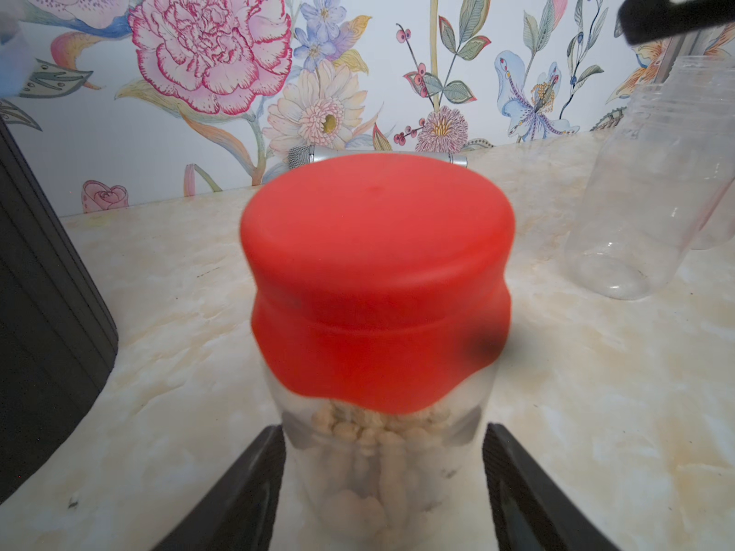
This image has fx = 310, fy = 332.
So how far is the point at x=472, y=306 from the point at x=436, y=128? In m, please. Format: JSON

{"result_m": 0.459}

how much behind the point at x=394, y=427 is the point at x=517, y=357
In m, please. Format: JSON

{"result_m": 0.124}

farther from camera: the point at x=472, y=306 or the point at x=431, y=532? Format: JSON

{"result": "point at x=431, y=532"}

